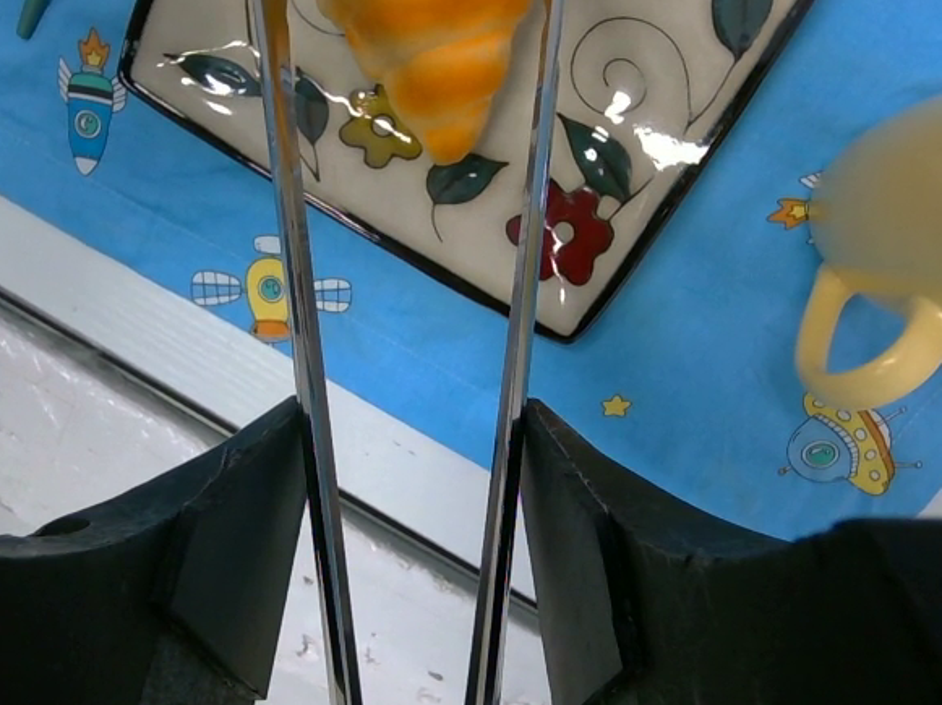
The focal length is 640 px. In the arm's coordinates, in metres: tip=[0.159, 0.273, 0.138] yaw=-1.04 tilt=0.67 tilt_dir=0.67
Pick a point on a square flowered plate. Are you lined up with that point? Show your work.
Square flowered plate: at (673, 33)
Where the gripper would land if lowered vertically: (460, 316)
Error right in the picture ≈ 0.079 m
Error up in the picture ≈ 0.107 m
Picture right, in the arm's axes = (cos(yaw), sin(yaw)) = (cos(-1.04), sin(-1.04)) = (0.506, -0.862)
Picture up, in the arm's axes = (-sin(yaw), cos(yaw)) = (0.862, 0.506)
Move = error right × picture right + error up × picture up = 0.079 × (0.506, -0.862) + 0.107 × (0.862, 0.506) = (0.132, -0.014) m
Goal = tip + move = (0.159, 0.273) + (0.132, -0.014) = (0.291, 0.259) m
Length of the move = √(0.132² + (-0.014)²) = 0.133 m
Lined up (within 0.02 m)? 0.133 ≥ 0.02, so no
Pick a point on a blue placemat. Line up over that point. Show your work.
Blue placemat: at (680, 384)
Where the gripper would land if lowered vertically: (460, 316)
Error right in the picture ≈ 0.094 m
Error up in the picture ≈ -0.028 m
Picture right, in the arm's axes = (cos(yaw), sin(yaw)) = (cos(-1.04), sin(-1.04)) = (0.506, -0.862)
Picture up, in the arm's axes = (-sin(yaw), cos(yaw)) = (0.862, 0.506)
Move = error right × picture right + error up × picture up = 0.094 × (0.506, -0.862) + (-0.028) × (0.862, 0.506) = (0.023, -0.095) m
Goal = tip + move = (0.159, 0.273) + (0.023, -0.095) = (0.182, 0.178) m
Length of the move = √(0.023² + (-0.095)²) = 0.098 m
Lined up before moving (within 0.02 m)? 0.098 ≥ 0.02, so no
